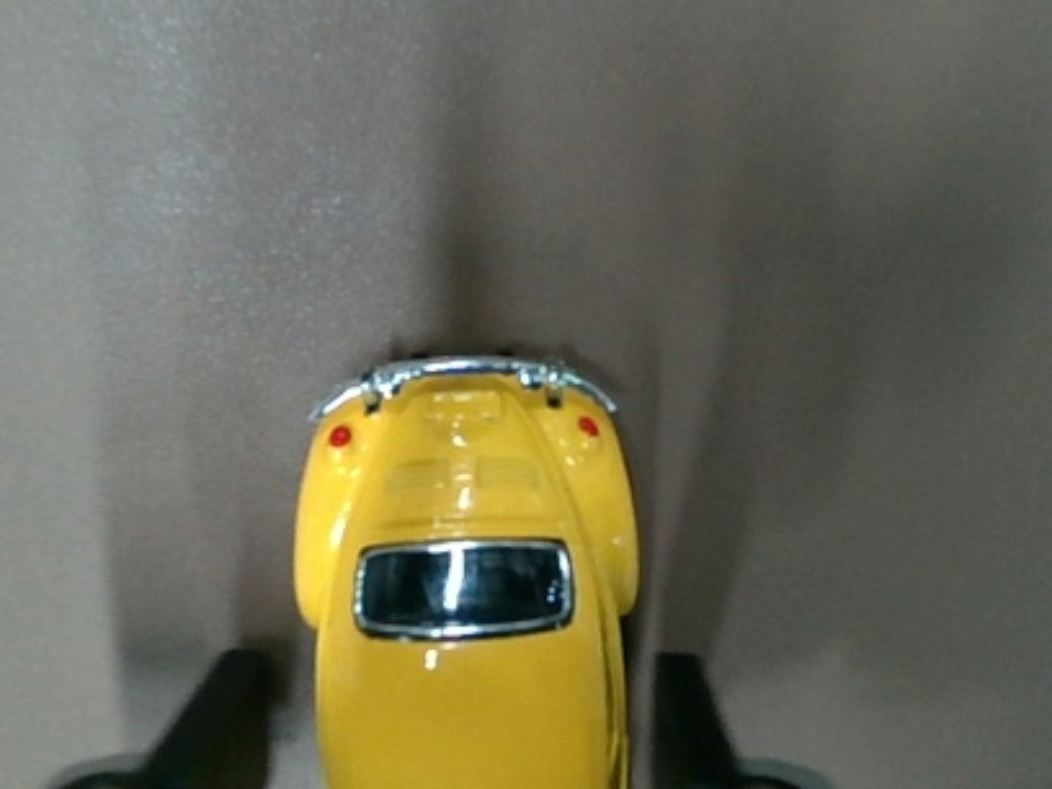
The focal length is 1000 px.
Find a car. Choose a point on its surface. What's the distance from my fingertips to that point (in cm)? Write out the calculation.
Where the fingertips would meet: pixel (460, 701), depth: about 16.4 cm
Car: pixel (467, 571), depth: about 11.7 cm
Ahead = object depth - fingertip depth = 11.7 - 16.4 = -4.7 cm
Right of the fingertips: about 0.4 cm
Down from the fingertips: about -3.3 cm
Total distance = sqrt(ahead^2 + right^2 + down^2) = sqrt((-4.7)^2 + 0.4^2 + (-3.3)^2) = 5.8 cm
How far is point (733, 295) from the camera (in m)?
0.141
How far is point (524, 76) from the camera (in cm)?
13.3
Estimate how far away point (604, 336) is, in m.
0.142
